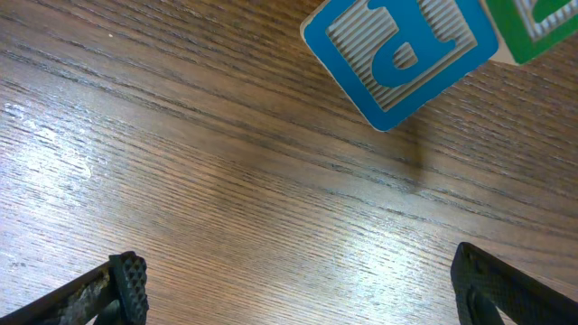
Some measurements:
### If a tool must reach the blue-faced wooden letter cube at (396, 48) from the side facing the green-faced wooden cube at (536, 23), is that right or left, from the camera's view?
right

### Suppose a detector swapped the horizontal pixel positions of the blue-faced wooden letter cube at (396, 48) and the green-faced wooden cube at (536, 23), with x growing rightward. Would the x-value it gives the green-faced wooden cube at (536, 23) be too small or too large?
too small

